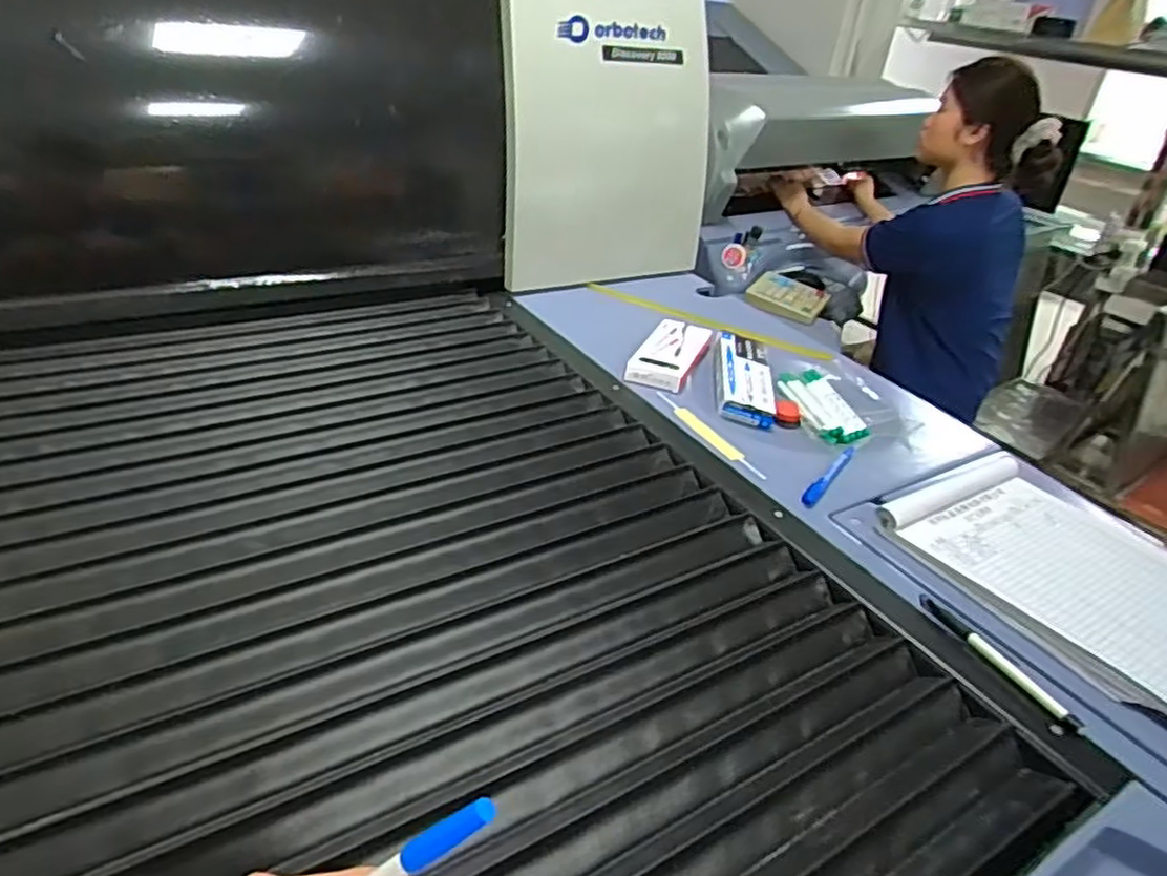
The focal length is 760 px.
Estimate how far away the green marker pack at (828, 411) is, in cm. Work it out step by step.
Edges: (791, 372), (853, 443)
Real size ≈ 11.6 cm
Size in pixels = √((853 - 791)² + (443 - 372)²) = 94 px
Distance = focal length · real size / size in pixels = 760 · 11.6 / 94 = 93.8 cm
